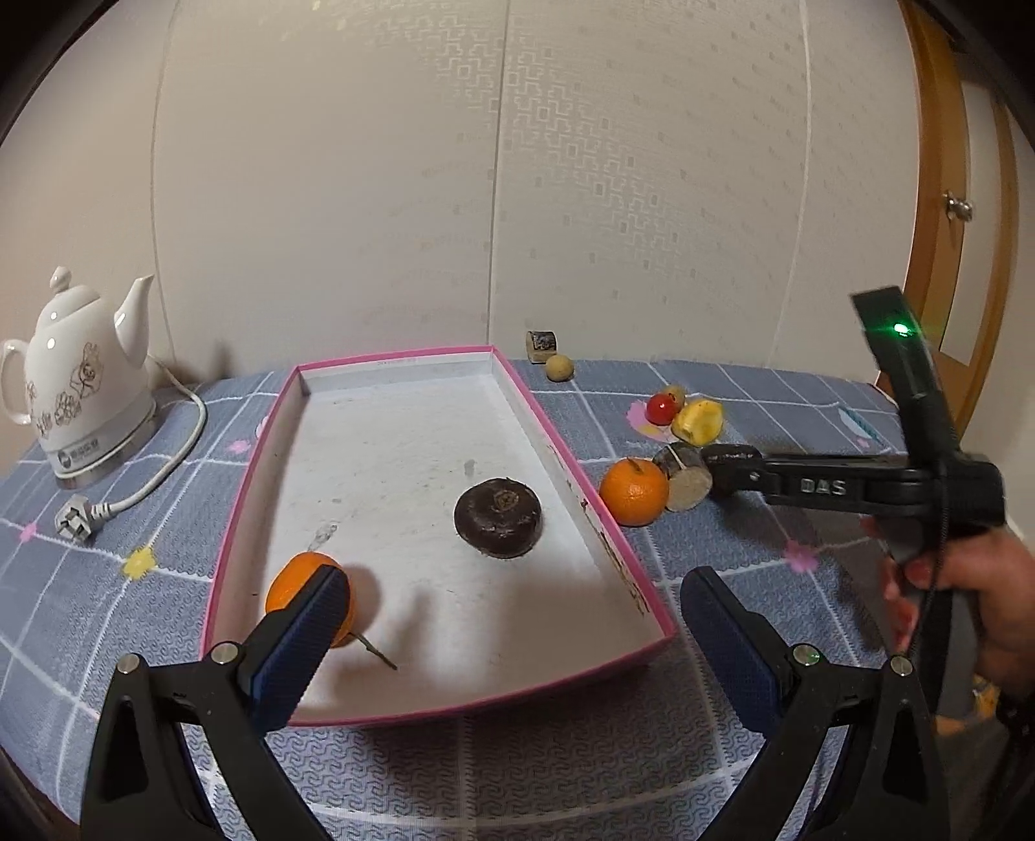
1. If the camera image is displayed rotated a half-turn, which side, left or right, would the dark round fruit seen at (499, 518) be on relative to the yellow fruit seen at (697, 421)?
right
2. Counting objects from the left edge of the photo, would the yellow fruit seen at (697, 421) be counted before the dark round fruit seen at (499, 518)?
no
3. When painting this scene from back to front, would the dark round fruit seen at (499, 518) be painted before the yellow fruit seen at (697, 421)?
no
